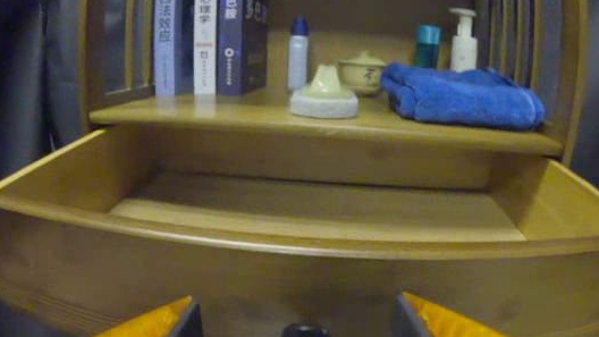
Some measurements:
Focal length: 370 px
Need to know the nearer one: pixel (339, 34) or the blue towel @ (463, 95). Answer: blue towel @ (463, 95)
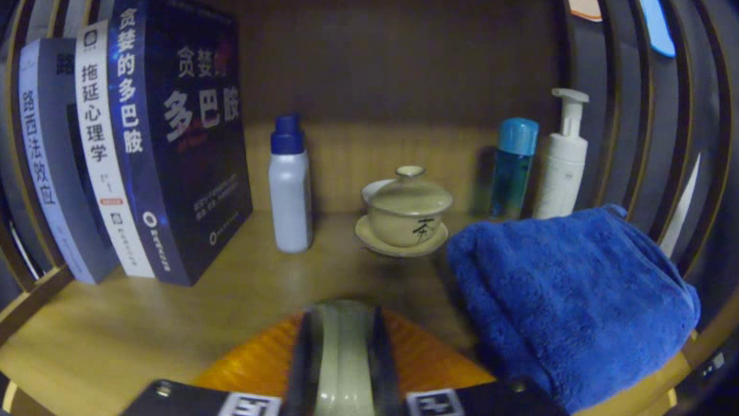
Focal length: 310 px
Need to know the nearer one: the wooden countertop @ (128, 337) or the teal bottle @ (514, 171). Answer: wooden countertop
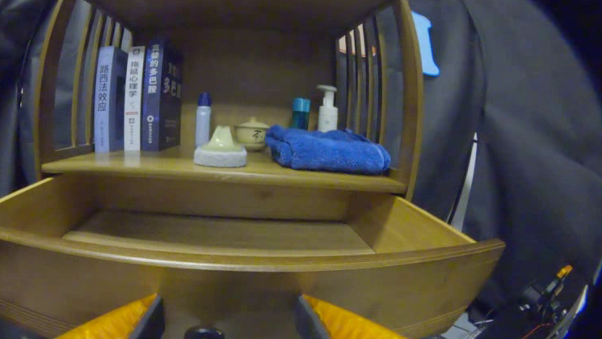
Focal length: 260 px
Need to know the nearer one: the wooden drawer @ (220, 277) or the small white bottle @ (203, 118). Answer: wooden drawer
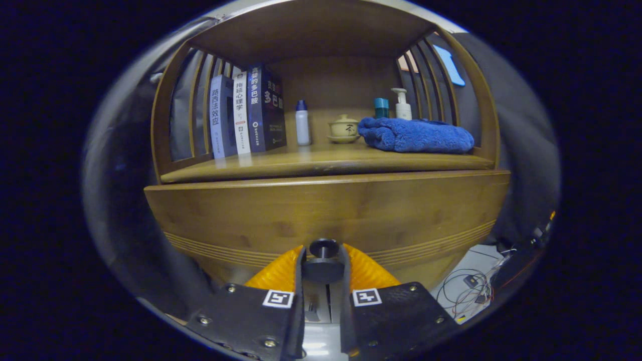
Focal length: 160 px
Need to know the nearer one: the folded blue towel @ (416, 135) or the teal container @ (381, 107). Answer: folded blue towel
